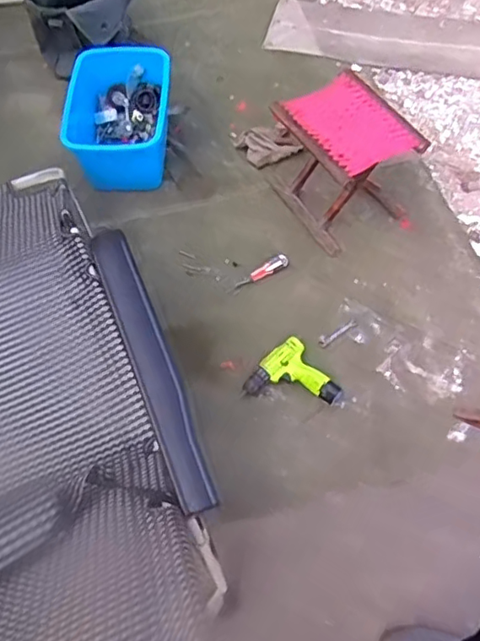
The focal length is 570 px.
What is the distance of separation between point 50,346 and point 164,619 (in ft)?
2.070

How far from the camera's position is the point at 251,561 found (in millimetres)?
1161

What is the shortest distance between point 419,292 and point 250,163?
60.2cm

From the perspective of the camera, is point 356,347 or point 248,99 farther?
point 248,99

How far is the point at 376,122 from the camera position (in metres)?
1.346

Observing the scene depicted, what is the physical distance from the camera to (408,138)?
4.334ft

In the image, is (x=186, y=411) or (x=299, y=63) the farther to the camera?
(x=299, y=63)

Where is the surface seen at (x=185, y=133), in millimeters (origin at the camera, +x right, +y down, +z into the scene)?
(-165, -565, 1716)

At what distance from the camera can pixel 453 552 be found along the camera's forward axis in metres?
1.173

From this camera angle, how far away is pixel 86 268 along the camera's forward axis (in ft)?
3.556

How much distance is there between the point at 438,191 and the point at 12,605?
4.574 feet

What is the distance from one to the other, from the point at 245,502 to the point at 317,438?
0.689 ft

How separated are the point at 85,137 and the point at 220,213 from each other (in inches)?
18.08

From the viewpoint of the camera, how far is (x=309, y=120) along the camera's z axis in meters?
1.350

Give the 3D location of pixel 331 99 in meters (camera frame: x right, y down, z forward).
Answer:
(0.219, -0.532, 1.370)

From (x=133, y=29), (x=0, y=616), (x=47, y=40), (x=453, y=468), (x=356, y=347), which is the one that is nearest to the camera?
(x=0, y=616)

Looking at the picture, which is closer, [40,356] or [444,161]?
[40,356]

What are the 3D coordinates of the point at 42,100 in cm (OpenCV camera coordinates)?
(-58.9, -65.4, 169.1)

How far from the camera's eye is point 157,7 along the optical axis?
191.9 cm

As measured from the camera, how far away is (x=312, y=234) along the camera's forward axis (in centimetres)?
152.6

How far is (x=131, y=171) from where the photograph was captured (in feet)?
5.156

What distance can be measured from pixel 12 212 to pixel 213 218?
49.2cm

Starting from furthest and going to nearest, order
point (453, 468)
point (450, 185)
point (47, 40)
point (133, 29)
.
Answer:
point (133, 29) > point (47, 40) > point (450, 185) > point (453, 468)
